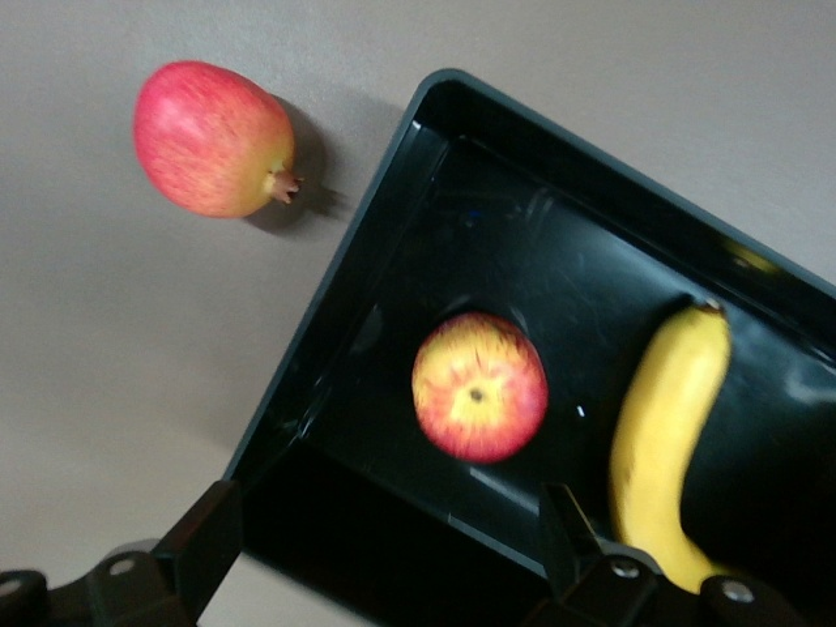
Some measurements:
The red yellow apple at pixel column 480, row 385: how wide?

Probably around 2.8 in.

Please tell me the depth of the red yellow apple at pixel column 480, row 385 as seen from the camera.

Depth: 9.7 in.

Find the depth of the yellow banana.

Close to 10.5 in.

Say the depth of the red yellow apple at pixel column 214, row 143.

9.2 in, roughly.

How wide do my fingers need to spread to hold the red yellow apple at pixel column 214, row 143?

I'd estimate 2.9 in.

